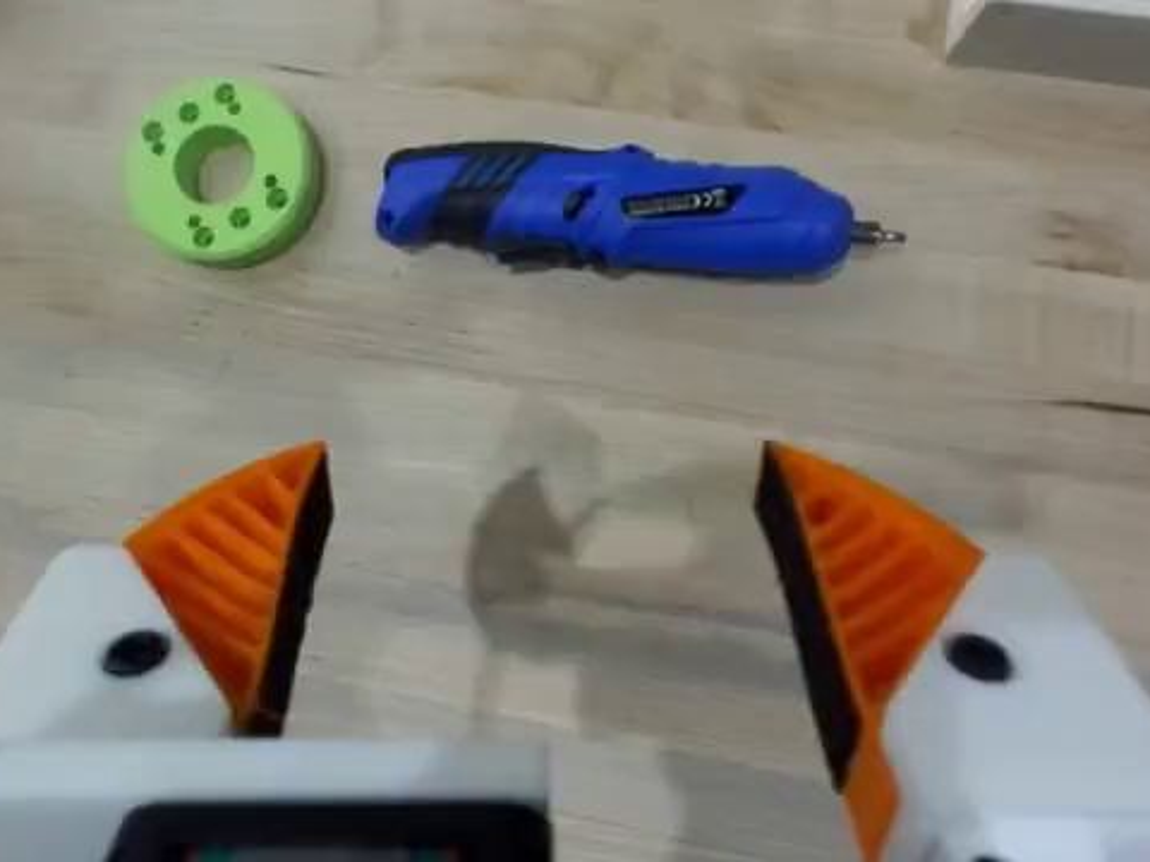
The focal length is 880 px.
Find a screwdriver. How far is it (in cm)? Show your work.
Pixel: (612, 209)
Endpoints: (637, 272), (643, 148)
Apparent size = sqrt((643 - 637)^2 + (272 - 148)^2) = 124 px
Actual size: about 5.2 cm
Depth = focal length * actual size / apparent size = 880 * 5.2 / 124 = 36.9 cm
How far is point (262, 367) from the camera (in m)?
0.414
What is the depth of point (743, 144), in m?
0.404
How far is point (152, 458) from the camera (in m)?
0.415
